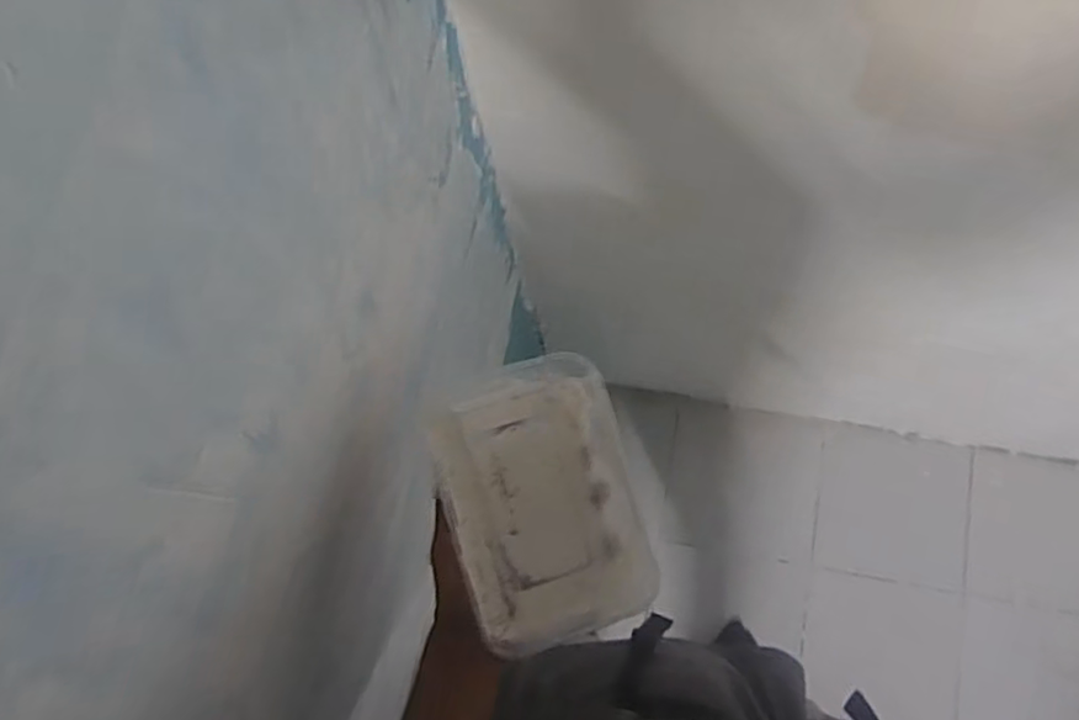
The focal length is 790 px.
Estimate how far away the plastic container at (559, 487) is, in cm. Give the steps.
Edges: (503, 366), (586, 635)
Actual span ≈ 18.9 cm
Span in pixels = √((586 − 503)² + (635 − 366)²) = 282 px
Depth = focal length × actual span ÷ span in pixels = 790 × 18.9 ÷ 282 = 52.9 cm
